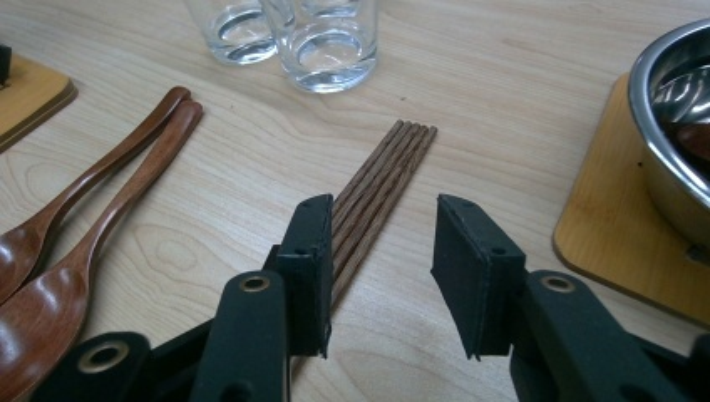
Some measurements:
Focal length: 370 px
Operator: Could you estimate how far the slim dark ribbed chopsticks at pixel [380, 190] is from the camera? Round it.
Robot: The distance from the camera to the slim dark ribbed chopsticks at pixel [380, 190] comes out to 7 inches.
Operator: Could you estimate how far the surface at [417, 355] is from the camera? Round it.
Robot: The distance from the camera to the surface at [417, 355] comes out to 6 inches.
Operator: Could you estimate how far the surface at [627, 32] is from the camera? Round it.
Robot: The distance from the camera to the surface at [627, 32] comes out to 9 inches.
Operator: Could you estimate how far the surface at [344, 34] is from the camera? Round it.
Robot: The distance from the camera to the surface at [344, 34] comes out to 8 inches.
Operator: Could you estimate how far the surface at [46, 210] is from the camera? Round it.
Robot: The distance from the camera to the surface at [46, 210] comes out to 7 inches.
